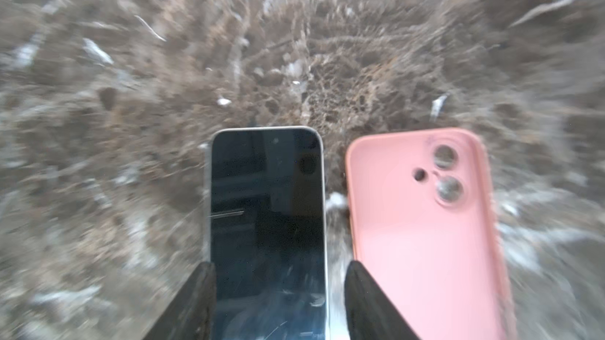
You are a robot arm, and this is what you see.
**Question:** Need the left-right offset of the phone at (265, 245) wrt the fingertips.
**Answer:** Left 0.8 centimeters.

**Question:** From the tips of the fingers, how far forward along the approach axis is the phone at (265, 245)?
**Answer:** 4.1 centimeters.

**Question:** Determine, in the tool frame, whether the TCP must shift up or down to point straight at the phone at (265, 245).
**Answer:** Down.

